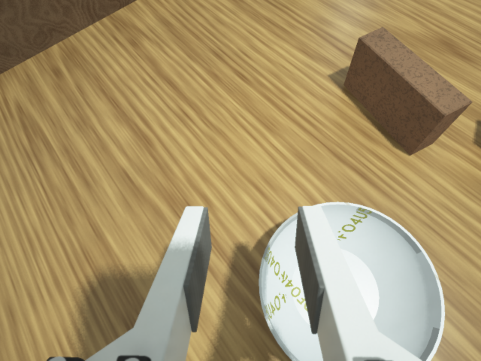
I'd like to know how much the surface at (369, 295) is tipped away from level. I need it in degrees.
0
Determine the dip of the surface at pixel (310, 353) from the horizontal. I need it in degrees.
58
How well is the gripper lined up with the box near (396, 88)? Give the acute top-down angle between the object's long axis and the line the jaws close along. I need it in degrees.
63
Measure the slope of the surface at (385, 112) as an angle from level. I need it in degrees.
90
